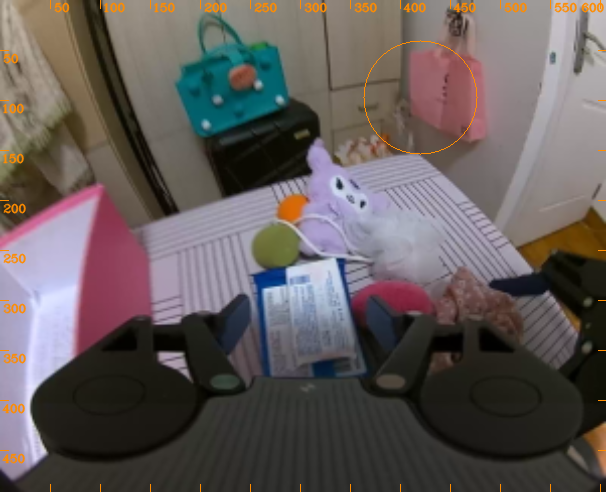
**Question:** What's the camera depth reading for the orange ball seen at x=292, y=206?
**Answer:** 266 millimetres

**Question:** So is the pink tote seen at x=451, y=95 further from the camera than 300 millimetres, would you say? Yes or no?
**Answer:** yes

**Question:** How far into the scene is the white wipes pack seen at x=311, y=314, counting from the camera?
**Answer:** 204 millimetres

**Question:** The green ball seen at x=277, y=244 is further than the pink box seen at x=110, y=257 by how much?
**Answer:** 65 millimetres

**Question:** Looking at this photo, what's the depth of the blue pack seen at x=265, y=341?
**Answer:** 206 millimetres

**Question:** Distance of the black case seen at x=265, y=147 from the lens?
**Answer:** 776 millimetres

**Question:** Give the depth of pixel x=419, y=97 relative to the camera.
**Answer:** 840 millimetres

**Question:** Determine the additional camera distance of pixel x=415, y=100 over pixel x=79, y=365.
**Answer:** 817 millimetres

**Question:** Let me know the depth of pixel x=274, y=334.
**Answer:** 203 millimetres

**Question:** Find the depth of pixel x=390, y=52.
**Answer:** 902 millimetres

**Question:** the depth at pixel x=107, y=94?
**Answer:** 764 millimetres

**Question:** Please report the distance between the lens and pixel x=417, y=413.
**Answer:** 45 millimetres

